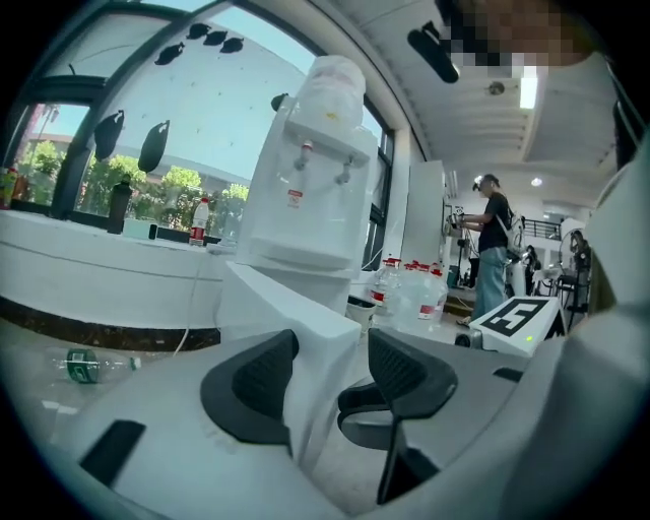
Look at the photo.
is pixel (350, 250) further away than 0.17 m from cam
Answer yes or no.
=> yes
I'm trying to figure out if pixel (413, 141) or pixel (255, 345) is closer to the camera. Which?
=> pixel (255, 345)
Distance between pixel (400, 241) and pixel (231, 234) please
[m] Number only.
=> 1.699
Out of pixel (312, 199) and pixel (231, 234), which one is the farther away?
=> pixel (231, 234)
